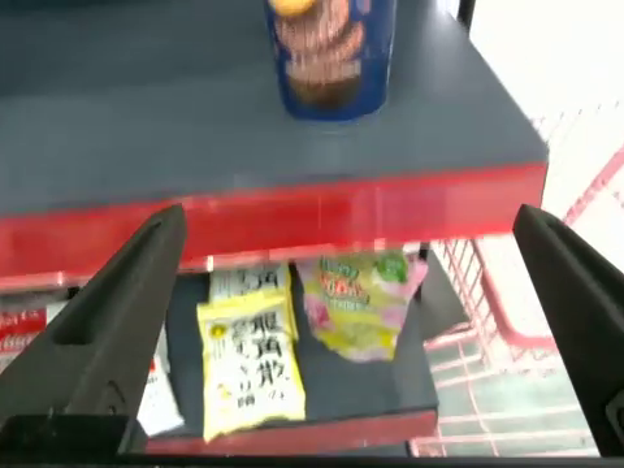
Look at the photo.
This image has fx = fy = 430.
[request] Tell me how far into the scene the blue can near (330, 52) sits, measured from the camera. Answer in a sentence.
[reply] The distance between the lens and the blue can near (330, 52) is 0.214 metres.
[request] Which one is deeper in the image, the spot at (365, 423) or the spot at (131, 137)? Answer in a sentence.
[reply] Given the spot at (131, 137) and the spot at (365, 423), the farther one from the lens is the spot at (365, 423).
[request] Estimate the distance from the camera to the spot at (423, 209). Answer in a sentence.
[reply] From where the picture was taken, the spot at (423, 209) is about 0.224 metres away.
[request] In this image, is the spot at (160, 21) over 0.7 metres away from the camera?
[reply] No
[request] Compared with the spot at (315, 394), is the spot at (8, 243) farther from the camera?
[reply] No
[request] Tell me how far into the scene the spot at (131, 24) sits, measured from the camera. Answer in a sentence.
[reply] In this image, the depth of the spot at (131, 24) is roughly 0.363 metres.
